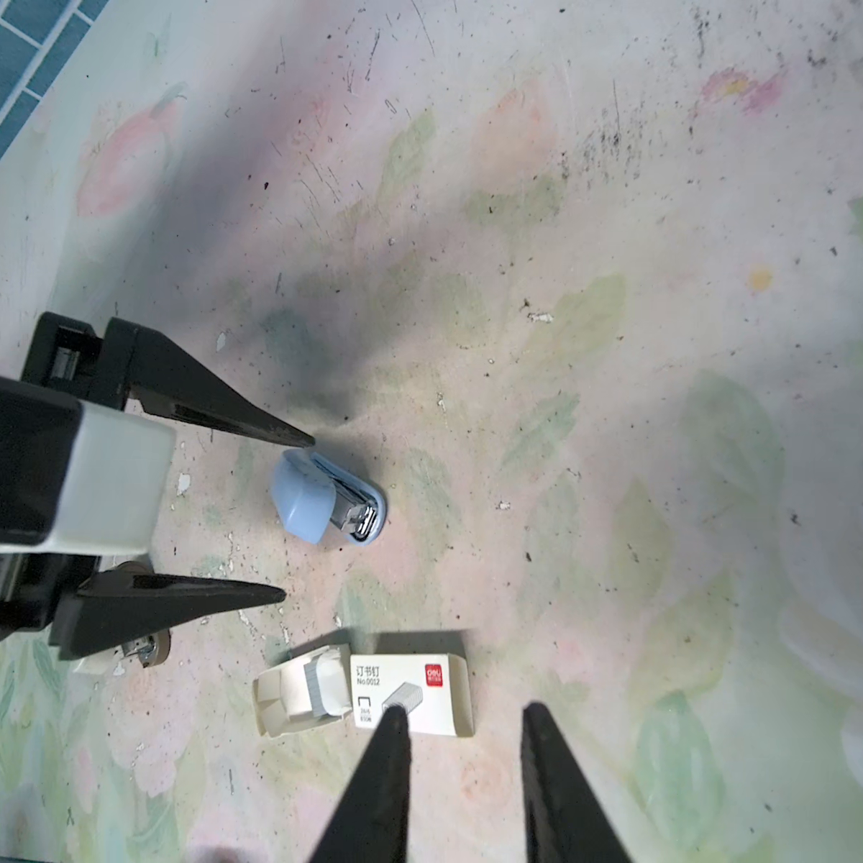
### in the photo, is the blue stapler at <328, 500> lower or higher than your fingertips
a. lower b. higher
b. higher

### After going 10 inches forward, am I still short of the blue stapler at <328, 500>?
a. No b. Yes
a. No

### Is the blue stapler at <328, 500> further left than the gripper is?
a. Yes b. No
a. Yes

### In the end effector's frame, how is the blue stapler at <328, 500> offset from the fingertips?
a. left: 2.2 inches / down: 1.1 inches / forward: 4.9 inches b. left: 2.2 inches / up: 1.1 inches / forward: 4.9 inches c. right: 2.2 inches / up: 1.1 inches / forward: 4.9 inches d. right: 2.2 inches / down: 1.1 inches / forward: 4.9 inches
a. left: 2.2 inches / down: 1.1 inches / forward: 4.9 inches

